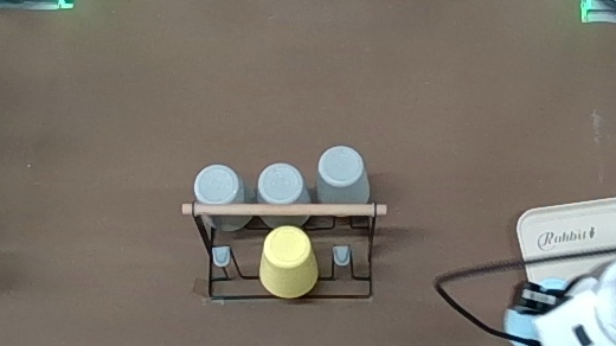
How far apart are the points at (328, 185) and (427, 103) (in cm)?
31.0
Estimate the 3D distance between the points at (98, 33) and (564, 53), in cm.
75.1
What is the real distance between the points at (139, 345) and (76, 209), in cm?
23.5
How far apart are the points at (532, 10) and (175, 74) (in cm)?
59.0
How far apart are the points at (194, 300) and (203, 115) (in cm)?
30.2
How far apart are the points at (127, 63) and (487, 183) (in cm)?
60.0
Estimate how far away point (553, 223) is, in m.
1.14
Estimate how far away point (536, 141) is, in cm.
118.7
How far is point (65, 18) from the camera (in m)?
1.25
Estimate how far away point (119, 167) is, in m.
1.17
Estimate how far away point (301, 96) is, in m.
1.21
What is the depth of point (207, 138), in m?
1.19
